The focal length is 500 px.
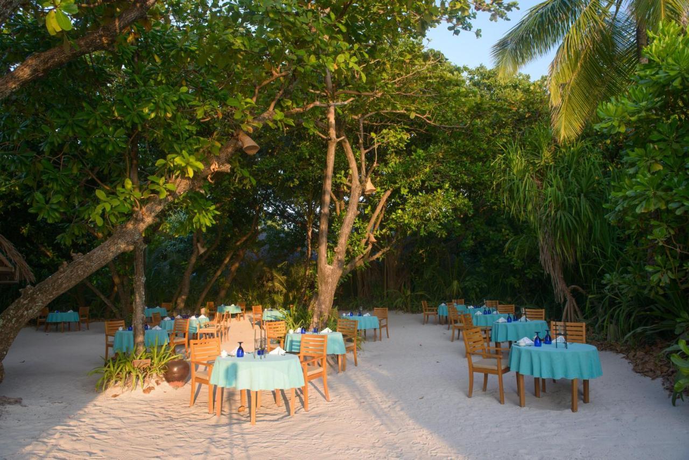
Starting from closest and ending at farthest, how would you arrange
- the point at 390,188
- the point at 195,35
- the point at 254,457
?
the point at 254,457, the point at 195,35, the point at 390,188

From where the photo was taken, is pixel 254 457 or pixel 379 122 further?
pixel 379 122

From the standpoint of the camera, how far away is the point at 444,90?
10625 millimetres

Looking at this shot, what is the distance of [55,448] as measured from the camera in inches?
179

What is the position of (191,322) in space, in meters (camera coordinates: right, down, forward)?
(-3.52, 2.12, 11.54)

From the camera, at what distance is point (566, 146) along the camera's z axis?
33.4ft

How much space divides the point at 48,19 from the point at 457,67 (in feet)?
35.9

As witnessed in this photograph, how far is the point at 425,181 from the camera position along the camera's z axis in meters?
12.4

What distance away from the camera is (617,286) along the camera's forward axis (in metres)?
7.84

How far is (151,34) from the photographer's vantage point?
6.89 meters

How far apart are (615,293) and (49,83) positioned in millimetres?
9655

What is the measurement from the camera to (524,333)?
877 centimetres

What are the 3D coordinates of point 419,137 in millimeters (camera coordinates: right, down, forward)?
(2008, -2468, 13414)

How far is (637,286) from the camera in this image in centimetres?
677

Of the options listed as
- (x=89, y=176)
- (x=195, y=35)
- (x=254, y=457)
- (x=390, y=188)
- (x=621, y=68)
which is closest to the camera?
(x=254, y=457)

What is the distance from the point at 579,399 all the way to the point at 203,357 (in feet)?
15.5

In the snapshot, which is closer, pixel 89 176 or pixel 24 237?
pixel 89 176

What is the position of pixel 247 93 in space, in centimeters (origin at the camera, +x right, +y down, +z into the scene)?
(-137, -193, 709)

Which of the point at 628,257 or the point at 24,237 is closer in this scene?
the point at 628,257

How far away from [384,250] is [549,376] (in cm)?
724

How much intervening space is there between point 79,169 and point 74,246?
7738 mm

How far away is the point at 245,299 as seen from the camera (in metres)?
18.7

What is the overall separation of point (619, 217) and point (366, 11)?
446cm
